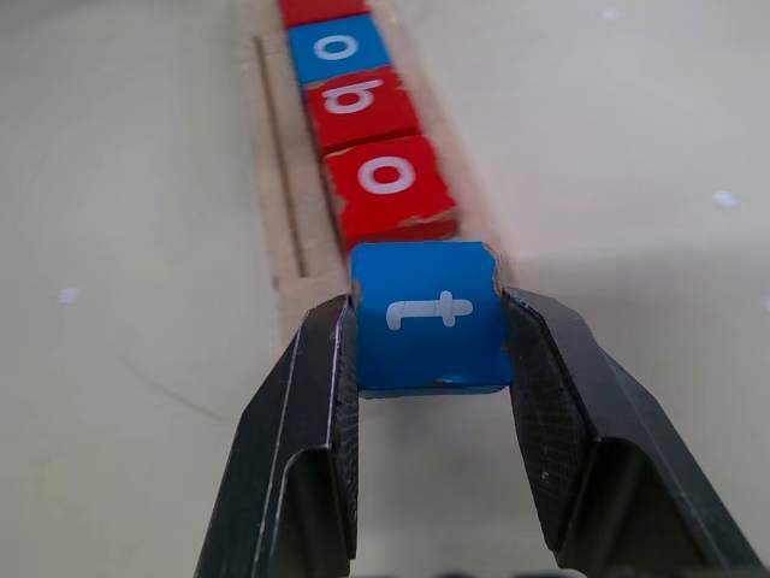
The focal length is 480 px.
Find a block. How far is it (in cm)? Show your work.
Location: (359, 107)
Edge pixels: (312, 119), (410, 98)
Apparent size = sqrt((410 - 312)^2 + (119 - 98)^2) = 100 px
True size ≈ 3.1 cm
Depth = focal length * true size / apparent size = 480 * 3.1 / 100 = 14.9 cm
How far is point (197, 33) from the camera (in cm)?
19.1
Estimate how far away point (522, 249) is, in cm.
13.1
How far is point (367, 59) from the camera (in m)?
0.157
